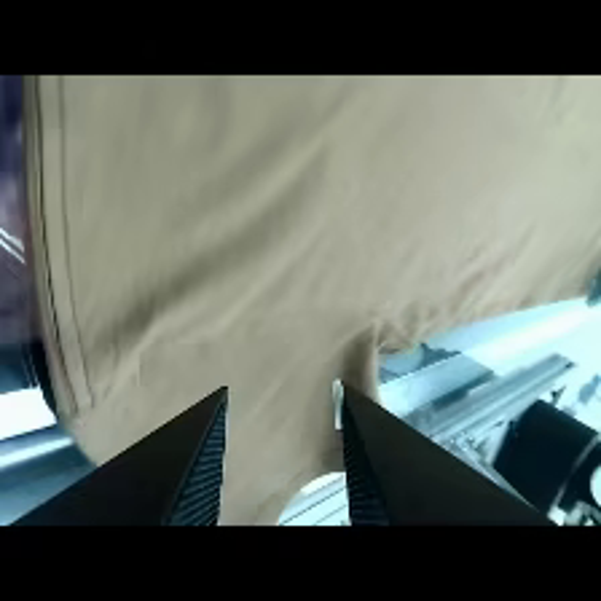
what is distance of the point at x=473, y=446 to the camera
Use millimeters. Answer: ~589 millimetres.
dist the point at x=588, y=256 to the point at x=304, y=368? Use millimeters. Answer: ~445 millimetres.
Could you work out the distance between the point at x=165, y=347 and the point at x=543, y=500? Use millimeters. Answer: ~537 millimetres.
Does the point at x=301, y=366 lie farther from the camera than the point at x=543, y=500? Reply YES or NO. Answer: NO.
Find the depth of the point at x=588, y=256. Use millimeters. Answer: ~657 millimetres.
